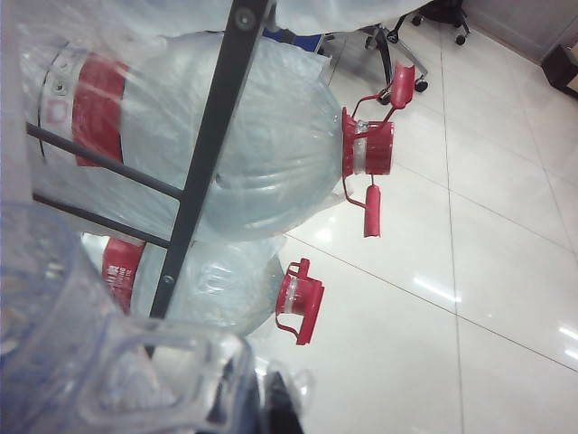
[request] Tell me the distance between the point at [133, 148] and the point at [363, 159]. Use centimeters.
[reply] About 24.7 centimeters, straight-line.
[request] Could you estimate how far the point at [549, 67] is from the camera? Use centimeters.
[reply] The point at [549, 67] sits about 327.9 centimeters away.
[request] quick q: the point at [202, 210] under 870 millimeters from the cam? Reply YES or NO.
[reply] YES.
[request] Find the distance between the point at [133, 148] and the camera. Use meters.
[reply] 0.418 meters or so.
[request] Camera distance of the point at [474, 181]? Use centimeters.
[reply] Somewhere near 173.4 centimeters.
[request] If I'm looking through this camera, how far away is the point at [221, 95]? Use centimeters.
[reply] Roughly 28.7 centimeters.
